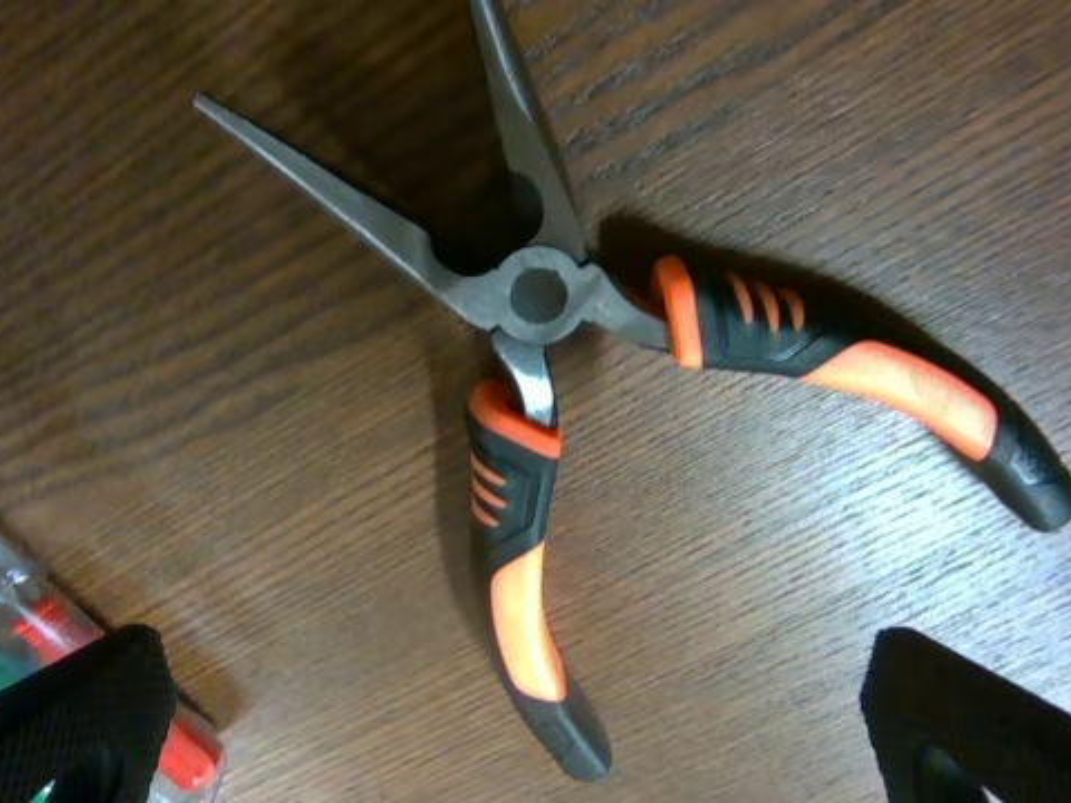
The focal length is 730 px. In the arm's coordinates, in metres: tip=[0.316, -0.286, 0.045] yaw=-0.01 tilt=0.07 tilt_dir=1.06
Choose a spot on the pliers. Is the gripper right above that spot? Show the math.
Pliers: at (730, 322)
Going straight down, the gripper lands at: (507, 517)
Error right in the image ≈ 0.036 m
Error up in the image ≈ 0.036 m
Image right, in the arm's axes = (cos(yaw), sin(yaw)) = (cos(-0.01), sin(-0.01)) = (1.000, -0.010)
Image up, in the arm's axes = (-sin(yaw), cos(yaw)) = (0.010, 1.000)
Move = error right · image right + error up · image up = 0.036 · (1.000, -0.010) + 0.036 · (0.010, 1.000) = (0.036, 0.036) m
Target = tip + move = (0.316, -0.286) + (0.036, 0.036) = (0.352, -0.250) m
Length of the move = √(0.036² + 0.036²) = 0.051 m
Lined up (within 0.02 m)? 0.051 ≥ 0.02, so no
